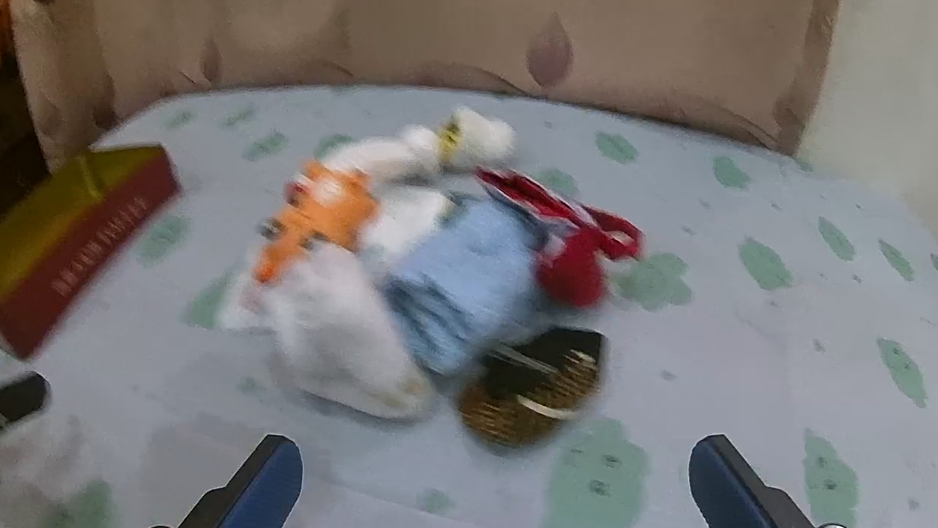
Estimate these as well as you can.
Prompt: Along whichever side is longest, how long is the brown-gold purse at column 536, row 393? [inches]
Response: Approx. 2.7 in.

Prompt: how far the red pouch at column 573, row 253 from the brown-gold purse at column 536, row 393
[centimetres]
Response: Approx. 7.2 cm.

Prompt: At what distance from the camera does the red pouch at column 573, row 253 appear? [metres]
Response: Approx. 0.224 m.

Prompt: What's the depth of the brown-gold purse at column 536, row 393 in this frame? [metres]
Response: Approx. 0.197 m.

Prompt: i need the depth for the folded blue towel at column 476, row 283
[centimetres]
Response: Approx. 20.1 cm.

